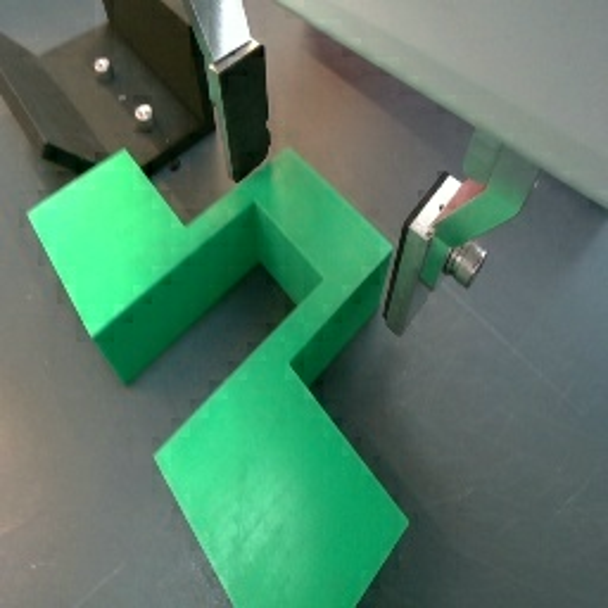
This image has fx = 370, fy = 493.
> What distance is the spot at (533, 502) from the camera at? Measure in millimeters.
131 millimeters
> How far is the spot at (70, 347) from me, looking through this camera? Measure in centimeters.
15.7 centimeters
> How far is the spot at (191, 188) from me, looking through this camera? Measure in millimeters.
198 millimeters
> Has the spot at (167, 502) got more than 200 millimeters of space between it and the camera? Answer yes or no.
no
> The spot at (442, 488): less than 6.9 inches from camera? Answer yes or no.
yes
